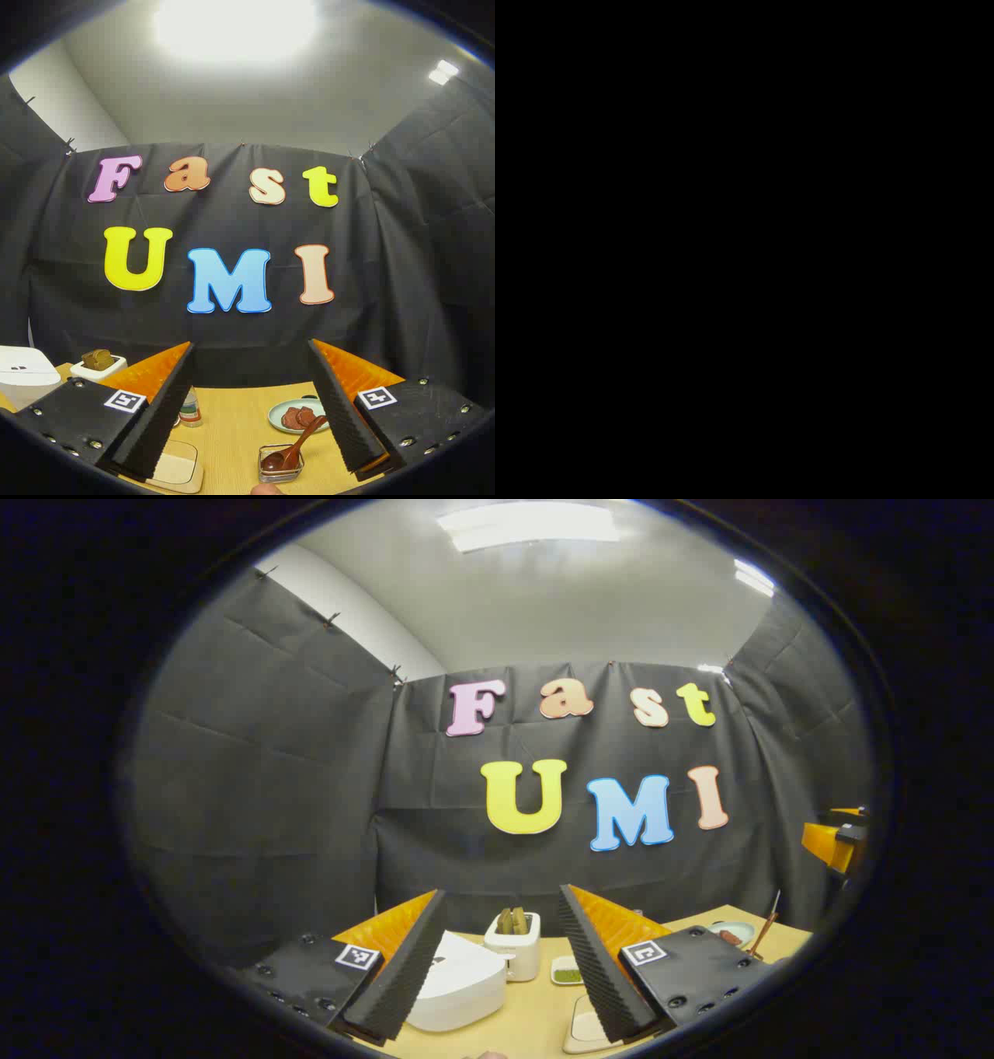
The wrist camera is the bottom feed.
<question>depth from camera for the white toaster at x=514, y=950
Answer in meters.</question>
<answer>0.463</answer>
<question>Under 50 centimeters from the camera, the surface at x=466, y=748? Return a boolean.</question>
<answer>False</answer>
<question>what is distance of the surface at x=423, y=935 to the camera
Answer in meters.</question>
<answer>0.105</answer>
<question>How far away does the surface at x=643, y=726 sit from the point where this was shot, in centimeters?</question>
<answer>93.5</answer>
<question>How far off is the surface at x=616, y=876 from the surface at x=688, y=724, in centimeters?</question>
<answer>84.1</answer>
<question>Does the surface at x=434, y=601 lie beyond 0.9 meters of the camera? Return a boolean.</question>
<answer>True</answer>
